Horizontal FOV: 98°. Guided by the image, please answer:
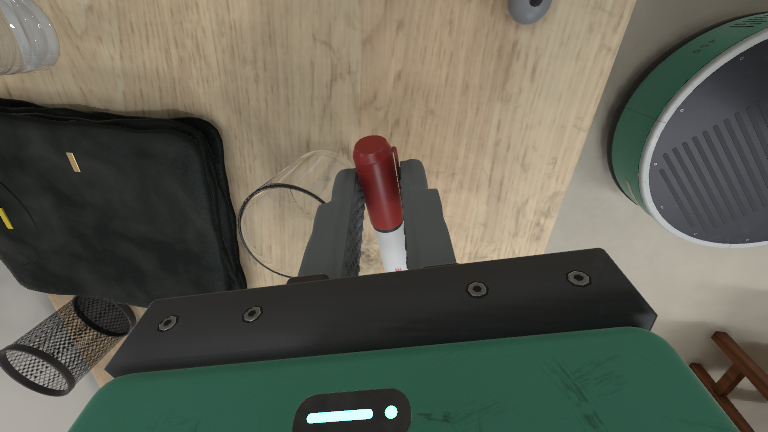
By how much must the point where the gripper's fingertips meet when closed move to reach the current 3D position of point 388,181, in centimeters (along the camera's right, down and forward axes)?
(0.3, 0.1, -1.2)

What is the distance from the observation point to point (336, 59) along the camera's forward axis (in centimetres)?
26.5

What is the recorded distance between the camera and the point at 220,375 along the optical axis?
64 millimetres

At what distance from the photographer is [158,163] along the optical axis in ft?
0.927

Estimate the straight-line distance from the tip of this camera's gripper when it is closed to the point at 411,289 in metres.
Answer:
0.096

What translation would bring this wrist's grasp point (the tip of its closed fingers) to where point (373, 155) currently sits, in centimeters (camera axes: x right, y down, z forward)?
(-0.3, -0.9, -2.3)

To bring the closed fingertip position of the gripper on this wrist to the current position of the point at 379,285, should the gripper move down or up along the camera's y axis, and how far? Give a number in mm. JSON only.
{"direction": "down", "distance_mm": 33}

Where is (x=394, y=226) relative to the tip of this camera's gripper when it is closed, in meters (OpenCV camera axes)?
(0.007, 0.022, 0.008)

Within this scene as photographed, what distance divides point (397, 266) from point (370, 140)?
0.081m

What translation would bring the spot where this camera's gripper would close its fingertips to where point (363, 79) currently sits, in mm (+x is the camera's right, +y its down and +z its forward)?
(-15, -93, 106)

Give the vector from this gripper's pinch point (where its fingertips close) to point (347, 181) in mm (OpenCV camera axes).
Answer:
(-15, 1, -16)

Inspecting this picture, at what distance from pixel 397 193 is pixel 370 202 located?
14 millimetres

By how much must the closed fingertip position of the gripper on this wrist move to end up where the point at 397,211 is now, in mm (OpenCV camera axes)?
(8, 14, 4)

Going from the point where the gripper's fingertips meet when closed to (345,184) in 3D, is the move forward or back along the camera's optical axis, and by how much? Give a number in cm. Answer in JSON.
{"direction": "back", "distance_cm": 1.8}

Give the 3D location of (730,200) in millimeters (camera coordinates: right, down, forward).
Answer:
(902, -40, 869)

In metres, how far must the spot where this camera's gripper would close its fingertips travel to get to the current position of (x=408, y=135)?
0.135

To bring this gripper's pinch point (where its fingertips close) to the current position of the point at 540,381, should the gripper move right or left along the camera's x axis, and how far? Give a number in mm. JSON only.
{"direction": "right", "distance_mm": 26}

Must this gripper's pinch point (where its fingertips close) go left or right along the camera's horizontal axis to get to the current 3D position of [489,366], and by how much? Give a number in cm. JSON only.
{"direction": "right", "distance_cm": 1.9}

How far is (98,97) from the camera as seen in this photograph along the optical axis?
1.012ft
